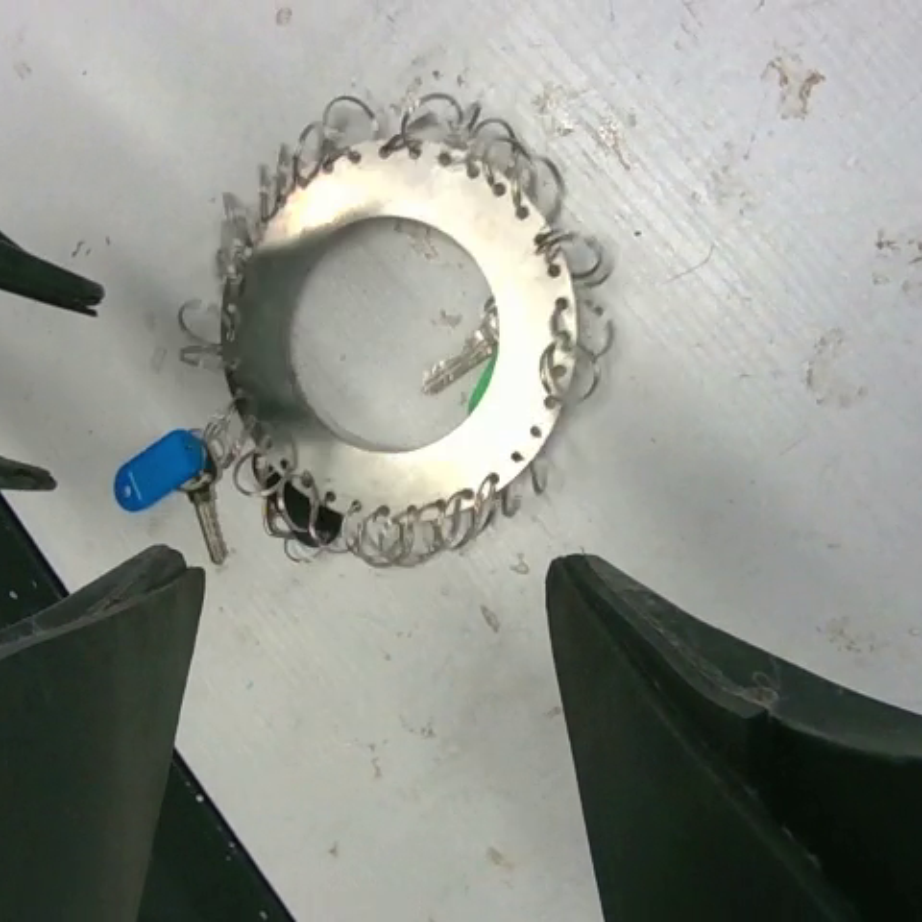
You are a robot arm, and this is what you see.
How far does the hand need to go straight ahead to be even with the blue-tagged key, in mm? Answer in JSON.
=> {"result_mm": 141}
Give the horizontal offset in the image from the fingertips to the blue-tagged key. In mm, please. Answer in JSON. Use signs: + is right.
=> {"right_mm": -87}
